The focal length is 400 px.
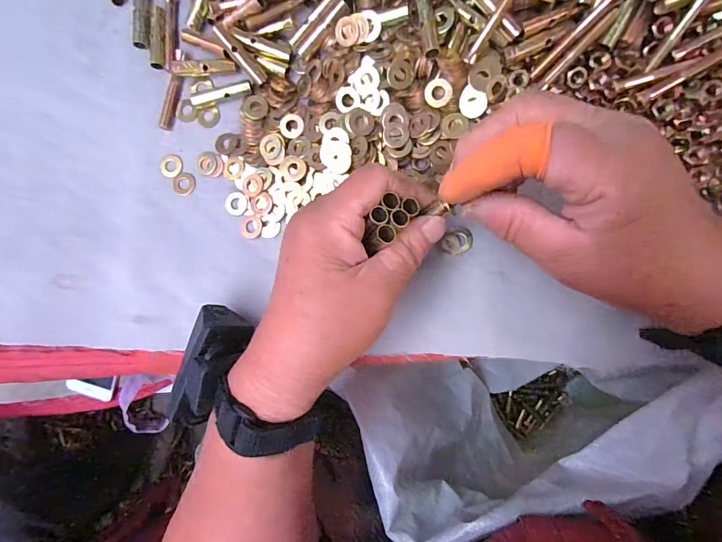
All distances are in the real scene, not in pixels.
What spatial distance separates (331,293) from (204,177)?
0.520ft

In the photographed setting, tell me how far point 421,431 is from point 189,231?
0.28m

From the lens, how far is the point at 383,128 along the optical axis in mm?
257

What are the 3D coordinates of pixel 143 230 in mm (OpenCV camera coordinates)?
(-159, -30, 291)

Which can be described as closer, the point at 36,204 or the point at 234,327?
the point at 234,327

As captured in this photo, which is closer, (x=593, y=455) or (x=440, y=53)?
(x=440, y=53)

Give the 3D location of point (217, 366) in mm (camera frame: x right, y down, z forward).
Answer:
(-82, 55, 228)

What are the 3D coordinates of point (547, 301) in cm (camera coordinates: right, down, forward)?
(11.4, 1.8, 24.3)

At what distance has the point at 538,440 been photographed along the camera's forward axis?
66.9 centimetres

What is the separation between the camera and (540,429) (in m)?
0.67

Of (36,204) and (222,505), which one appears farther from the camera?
(36,204)

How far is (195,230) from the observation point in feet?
0.93

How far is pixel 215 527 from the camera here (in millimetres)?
225

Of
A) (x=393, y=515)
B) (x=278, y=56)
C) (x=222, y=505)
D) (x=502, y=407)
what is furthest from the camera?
(x=502, y=407)

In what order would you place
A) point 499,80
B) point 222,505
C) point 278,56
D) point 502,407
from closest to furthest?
1. point 222,505
2. point 499,80
3. point 278,56
4. point 502,407

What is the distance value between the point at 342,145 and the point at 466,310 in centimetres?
13.5

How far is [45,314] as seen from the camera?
11.30 inches

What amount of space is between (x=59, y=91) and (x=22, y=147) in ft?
0.17

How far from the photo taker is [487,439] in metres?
0.53

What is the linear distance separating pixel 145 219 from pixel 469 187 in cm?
23.5

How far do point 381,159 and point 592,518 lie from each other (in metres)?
0.28

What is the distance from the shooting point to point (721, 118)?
23.1 centimetres

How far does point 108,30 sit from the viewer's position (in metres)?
0.31
